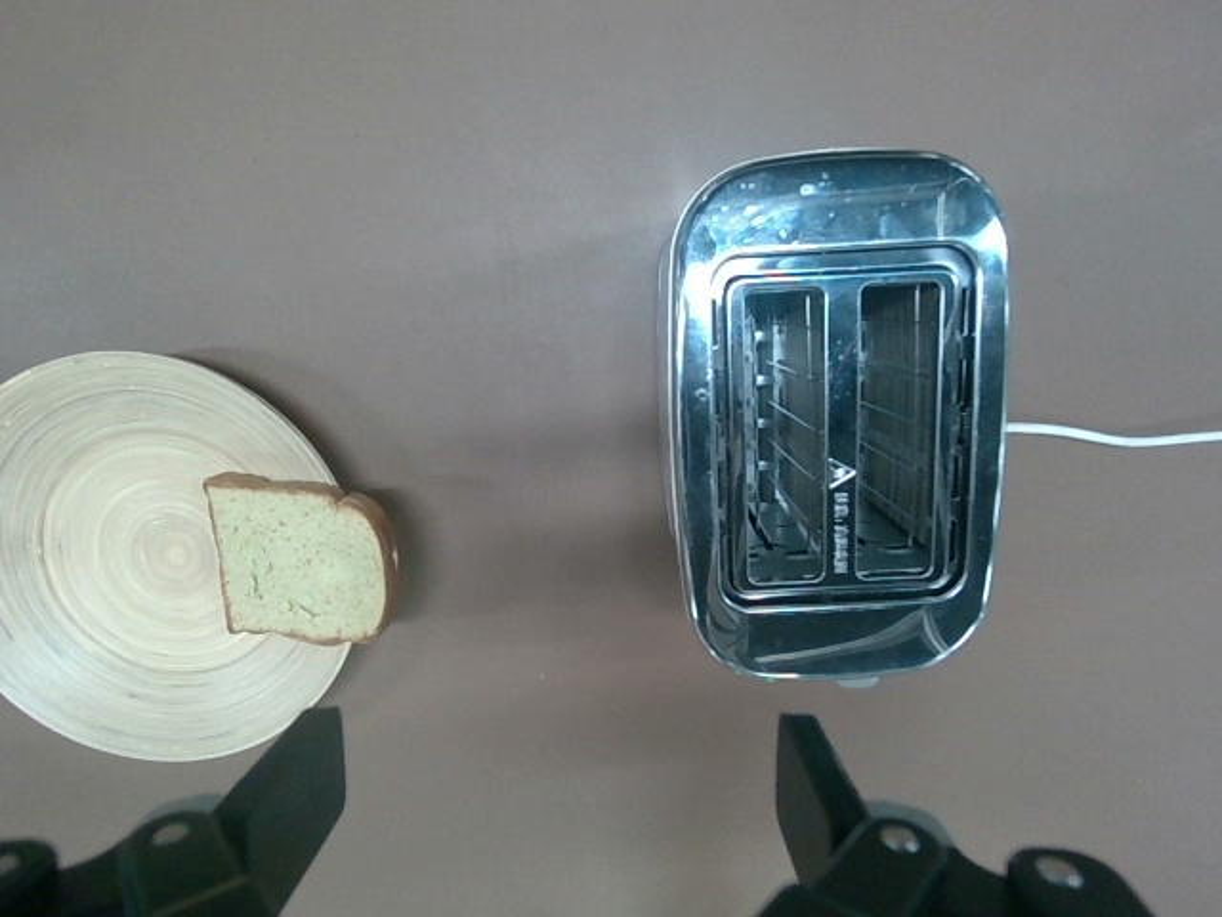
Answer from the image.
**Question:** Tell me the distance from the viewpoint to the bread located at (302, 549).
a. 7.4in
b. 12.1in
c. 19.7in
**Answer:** c.

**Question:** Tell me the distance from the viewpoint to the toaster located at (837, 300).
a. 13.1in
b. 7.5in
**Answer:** a.

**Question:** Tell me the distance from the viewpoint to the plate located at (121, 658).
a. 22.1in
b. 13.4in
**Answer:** a.

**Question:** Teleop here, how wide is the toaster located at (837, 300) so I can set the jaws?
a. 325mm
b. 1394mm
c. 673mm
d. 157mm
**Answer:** d.

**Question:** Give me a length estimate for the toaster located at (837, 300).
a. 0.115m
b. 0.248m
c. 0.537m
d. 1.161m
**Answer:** b.

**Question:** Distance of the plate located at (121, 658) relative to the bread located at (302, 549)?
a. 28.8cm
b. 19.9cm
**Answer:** b.

